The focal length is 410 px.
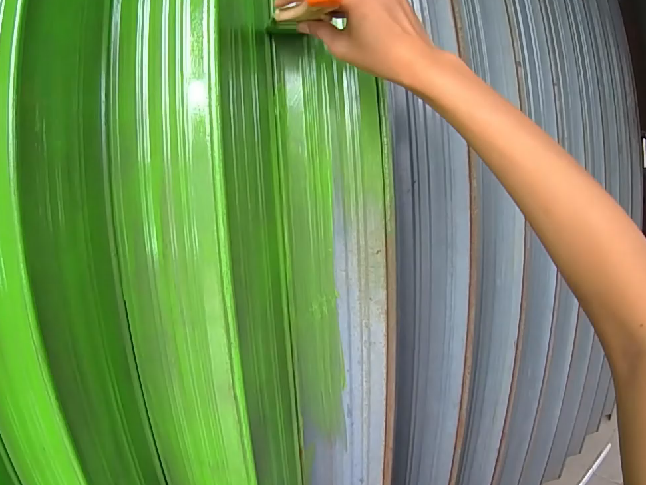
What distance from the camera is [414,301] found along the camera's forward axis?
1.728 ft

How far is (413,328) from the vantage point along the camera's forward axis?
0.53 metres

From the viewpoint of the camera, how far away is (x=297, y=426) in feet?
1.42

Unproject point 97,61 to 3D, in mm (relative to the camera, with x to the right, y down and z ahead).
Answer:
(-193, -163, 293)

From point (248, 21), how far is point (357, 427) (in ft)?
1.47

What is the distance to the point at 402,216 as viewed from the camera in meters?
0.52

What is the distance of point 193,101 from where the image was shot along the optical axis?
0.983ft

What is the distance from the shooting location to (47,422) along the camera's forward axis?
240 mm

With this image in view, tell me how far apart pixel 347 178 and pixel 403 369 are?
287 millimetres

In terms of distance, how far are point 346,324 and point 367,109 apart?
0.735 feet

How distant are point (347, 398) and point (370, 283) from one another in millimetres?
134

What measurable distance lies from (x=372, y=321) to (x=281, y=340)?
0.322 ft

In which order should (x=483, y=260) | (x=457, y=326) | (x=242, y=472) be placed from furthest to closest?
1. (x=483, y=260)
2. (x=457, y=326)
3. (x=242, y=472)

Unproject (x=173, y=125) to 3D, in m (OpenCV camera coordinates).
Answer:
(-0.118, -0.096, 0.306)

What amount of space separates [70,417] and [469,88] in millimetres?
374

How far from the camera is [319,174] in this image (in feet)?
1.33

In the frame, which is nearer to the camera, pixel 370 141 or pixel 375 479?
pixel 370 141

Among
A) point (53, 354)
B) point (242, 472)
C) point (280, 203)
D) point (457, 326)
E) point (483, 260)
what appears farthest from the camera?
point (483, 260)

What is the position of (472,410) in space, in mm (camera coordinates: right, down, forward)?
(265, 287, 641)

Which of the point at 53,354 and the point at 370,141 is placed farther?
the point at 370,141

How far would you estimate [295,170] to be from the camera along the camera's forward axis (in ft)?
1.32

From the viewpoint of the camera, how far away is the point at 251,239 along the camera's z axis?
0.35m

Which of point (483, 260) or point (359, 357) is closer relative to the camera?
point (359, 357)
